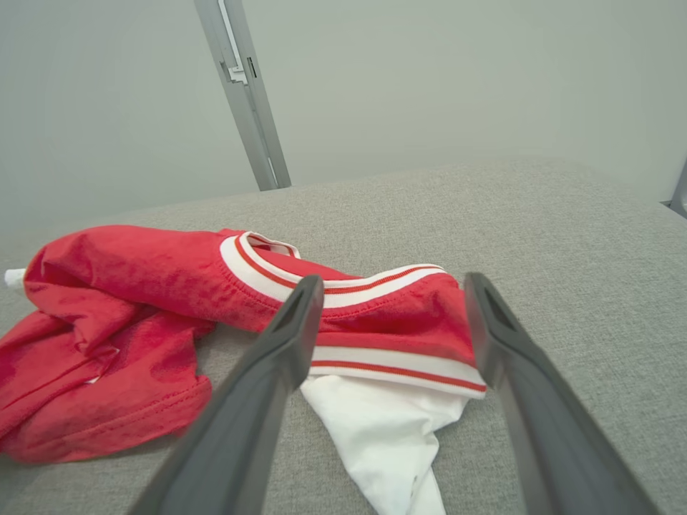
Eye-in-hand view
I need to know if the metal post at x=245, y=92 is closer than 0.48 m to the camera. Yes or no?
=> No.
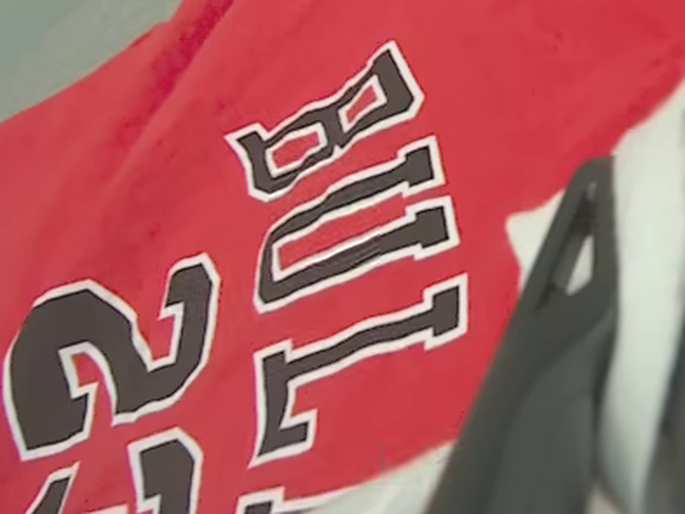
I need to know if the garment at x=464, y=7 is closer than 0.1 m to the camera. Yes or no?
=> No.
